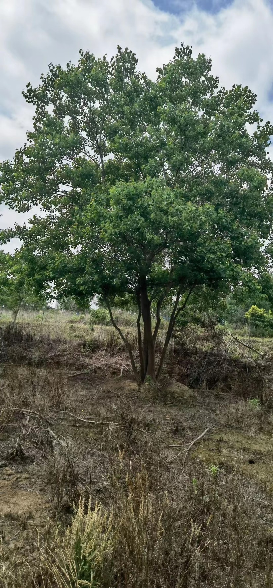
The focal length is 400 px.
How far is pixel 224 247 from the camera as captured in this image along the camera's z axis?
7805mm

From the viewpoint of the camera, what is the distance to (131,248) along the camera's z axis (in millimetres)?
8117

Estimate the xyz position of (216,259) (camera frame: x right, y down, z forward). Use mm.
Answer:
(1558, -669, 7691)

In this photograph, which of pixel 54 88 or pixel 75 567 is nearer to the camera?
pixel 75 567

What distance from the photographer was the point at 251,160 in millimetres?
9898

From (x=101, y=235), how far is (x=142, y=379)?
3886mm

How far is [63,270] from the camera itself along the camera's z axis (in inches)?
351

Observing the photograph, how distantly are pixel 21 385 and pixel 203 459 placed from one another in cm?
397

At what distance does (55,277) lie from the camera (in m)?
9.01

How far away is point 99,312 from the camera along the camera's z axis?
18.4 m

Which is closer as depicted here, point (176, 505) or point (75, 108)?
point (176, 505)

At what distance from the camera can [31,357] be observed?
11.7 metres

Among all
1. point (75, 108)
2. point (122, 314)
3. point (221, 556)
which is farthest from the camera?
point (122, 314)

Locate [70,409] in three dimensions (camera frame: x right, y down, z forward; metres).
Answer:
(-1.11, 1.95, 6.68)

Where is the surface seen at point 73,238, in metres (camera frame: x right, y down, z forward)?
(-1.50, -1.32, 9.41)

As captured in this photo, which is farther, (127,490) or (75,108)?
(75,108)

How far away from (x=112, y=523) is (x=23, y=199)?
9238 millimetres

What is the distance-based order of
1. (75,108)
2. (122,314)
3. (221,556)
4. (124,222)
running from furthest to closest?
(122,314), (75,108), (124,222), (221,556)

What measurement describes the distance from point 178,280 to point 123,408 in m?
3.28

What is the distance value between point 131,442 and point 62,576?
102 inches

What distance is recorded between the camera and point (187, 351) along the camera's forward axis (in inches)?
460

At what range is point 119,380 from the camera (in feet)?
33.2

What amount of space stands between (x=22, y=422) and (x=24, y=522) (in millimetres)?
2543
